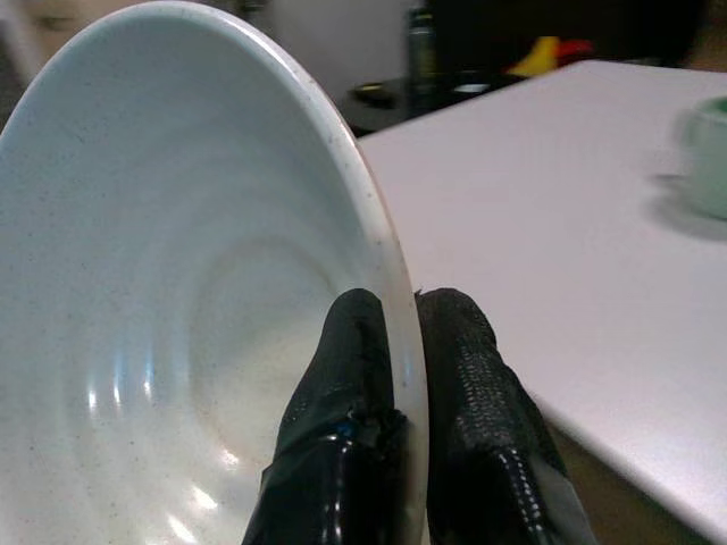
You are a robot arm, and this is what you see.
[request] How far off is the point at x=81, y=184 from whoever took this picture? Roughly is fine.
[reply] 14 cm
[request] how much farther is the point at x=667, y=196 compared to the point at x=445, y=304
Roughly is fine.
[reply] 35 cm
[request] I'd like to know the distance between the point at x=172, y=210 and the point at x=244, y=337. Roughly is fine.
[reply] 4 cm
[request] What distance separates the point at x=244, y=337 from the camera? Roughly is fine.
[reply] 13 cm
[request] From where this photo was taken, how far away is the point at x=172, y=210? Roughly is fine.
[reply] 13 cm
